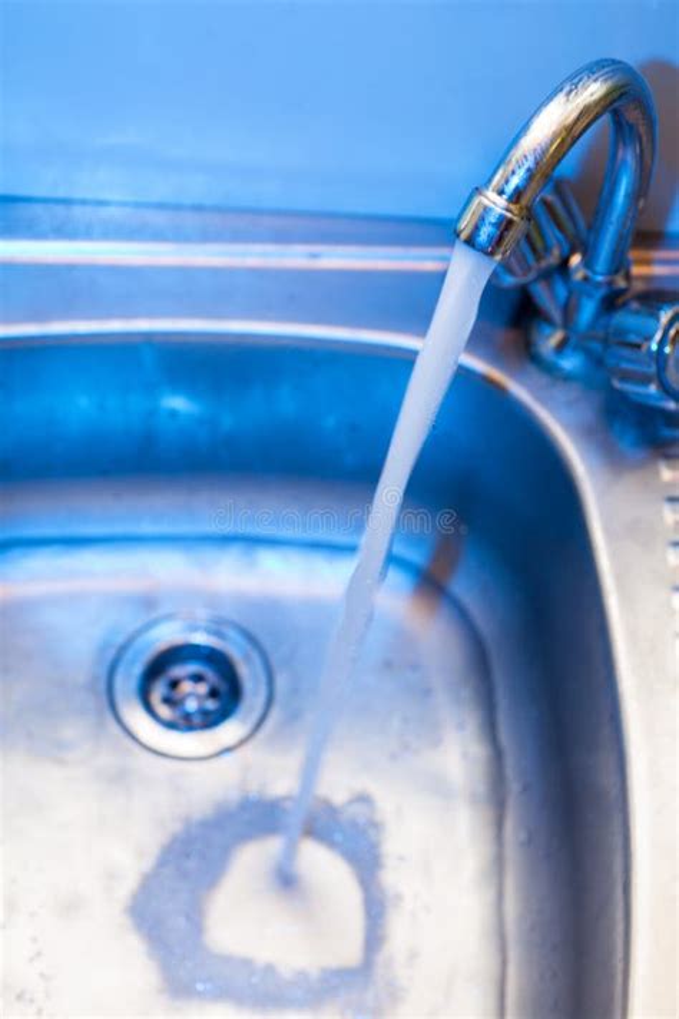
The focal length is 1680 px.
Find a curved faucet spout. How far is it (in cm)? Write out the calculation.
Position in the image: (549, 149)
Edges: (492, 255), (646, 86)
Apparent size = √((646 − 492)² + (255 − 86)²) = 229 px
Real size ≈ 8.1 cm
Depth = focal length × real size / apparent size = 1680 × 8.1 / 229 = 59.4 cm
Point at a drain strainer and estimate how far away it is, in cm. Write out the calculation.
Position in the image: (191, 685)
Edges: (111, 687), (271, 685)
Apparent size = √((271 − 111)² + (687 − 685)²) = 160 px
Real size ≈ 7.7 cm
Depth = focal length × real size / apparent size = 1680 × 7.7 / 160 = 80.8 cm
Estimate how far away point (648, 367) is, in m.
0.706
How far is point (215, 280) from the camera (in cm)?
77.4
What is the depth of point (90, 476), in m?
0.826
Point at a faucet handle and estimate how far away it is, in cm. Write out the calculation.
Position in the image: (545, 238)
Edges: (513, 285), (573, 195)
Apparent size = √((573 − 513)² + (285 − 195)²) = 108 px
Real size ≈ 4.6 cm
Depth = focal length × real size / apparent size = 1680 × 4.6 / 108 = 71.6 cm
